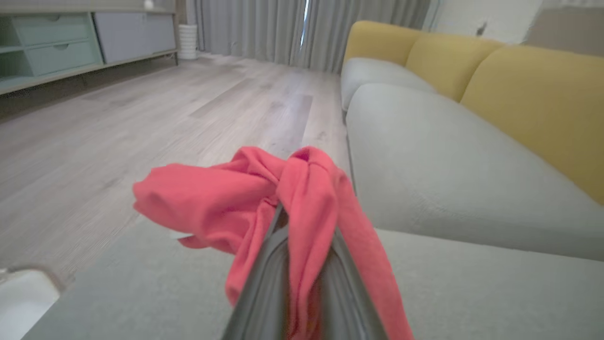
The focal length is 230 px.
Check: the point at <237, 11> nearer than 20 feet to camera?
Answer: Yes.
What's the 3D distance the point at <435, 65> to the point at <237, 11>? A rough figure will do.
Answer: 8 feet.
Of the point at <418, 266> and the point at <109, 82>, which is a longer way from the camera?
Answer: The point at <109, 82>.
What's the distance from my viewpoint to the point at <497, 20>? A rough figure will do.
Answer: 5 feet.
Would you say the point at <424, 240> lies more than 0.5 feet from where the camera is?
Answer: Yes.
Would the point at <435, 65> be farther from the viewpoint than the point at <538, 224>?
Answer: Yes.
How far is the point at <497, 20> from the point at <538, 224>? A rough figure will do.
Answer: 6 feet.
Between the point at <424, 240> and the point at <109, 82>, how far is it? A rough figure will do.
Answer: 8 feet.
